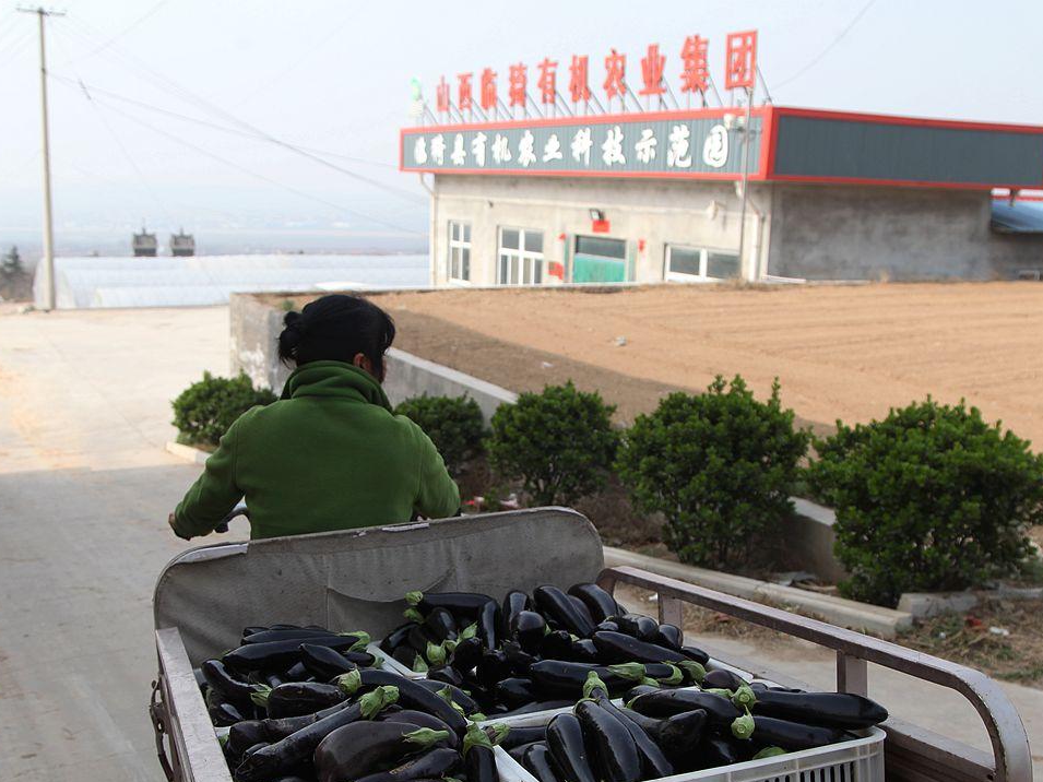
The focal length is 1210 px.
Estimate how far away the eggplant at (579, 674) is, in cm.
296.7
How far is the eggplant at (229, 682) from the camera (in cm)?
307.0
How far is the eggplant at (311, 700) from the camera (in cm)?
282.2
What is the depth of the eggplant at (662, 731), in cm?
250.4
